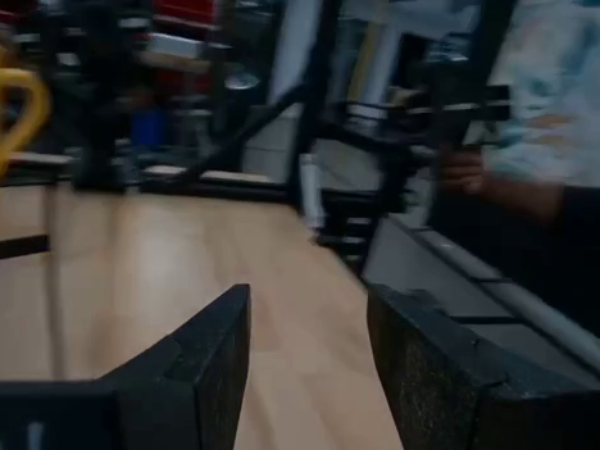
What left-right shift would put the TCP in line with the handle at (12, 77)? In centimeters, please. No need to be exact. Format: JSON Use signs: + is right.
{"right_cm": -18}

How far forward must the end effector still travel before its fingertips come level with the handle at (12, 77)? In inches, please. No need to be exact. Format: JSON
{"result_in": 7}

